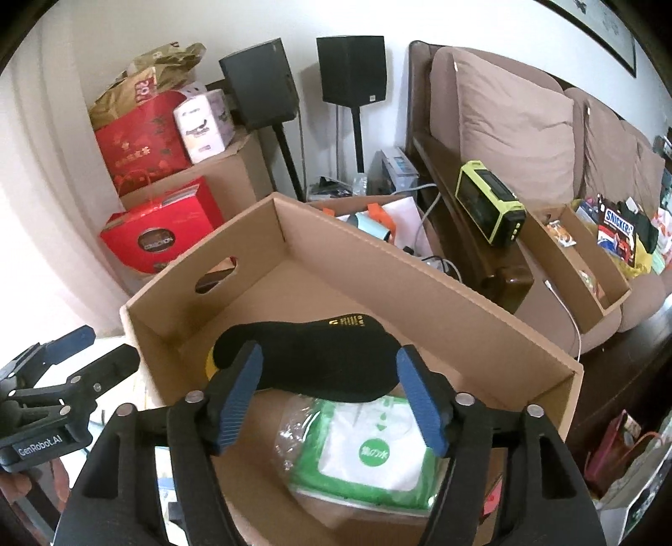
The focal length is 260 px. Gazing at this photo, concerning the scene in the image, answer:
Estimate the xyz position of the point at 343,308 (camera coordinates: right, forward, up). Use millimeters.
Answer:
(17, 318, -36)

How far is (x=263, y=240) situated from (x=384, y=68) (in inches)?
24.95

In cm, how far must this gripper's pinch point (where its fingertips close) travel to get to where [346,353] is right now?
14.0

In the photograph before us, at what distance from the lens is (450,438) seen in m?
0.060

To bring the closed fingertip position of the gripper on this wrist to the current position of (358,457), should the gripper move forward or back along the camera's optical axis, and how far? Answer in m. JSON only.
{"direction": "forward", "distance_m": 0.066}

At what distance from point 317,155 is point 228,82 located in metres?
0.490

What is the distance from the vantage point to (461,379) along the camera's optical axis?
240 mm

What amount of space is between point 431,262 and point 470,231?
115 mm

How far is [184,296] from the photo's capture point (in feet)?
0.903

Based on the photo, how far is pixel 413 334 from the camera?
0.887 ft

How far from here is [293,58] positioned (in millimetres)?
602

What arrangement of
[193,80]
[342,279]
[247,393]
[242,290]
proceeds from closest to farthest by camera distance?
[247,393] < [342,279] < [242,290] < [193,80]

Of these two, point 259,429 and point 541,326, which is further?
point 541,326

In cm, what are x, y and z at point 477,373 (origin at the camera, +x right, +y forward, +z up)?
(15.1, 22.0, -9.6)

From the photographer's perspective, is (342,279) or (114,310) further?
(114,310)

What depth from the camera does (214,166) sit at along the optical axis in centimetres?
50.7

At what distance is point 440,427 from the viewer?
0.212 ft

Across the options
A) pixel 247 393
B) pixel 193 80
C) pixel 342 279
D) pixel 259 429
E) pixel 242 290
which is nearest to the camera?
pixel 247 393

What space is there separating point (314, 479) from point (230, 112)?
83.4cm

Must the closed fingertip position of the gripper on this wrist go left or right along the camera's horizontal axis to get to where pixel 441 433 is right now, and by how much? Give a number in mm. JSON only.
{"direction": "right", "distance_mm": 33}

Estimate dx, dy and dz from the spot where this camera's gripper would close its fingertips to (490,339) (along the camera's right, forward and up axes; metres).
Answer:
(0.134, 0.054, -0.014)

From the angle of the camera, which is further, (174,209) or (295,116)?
(295,116)

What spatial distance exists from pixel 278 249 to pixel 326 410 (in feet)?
0.739

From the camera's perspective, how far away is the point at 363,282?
28.2cm

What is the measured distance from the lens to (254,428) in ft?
0.751

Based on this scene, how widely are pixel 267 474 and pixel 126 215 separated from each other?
63.0 cm

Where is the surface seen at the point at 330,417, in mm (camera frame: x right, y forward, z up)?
(1, 225, -133)
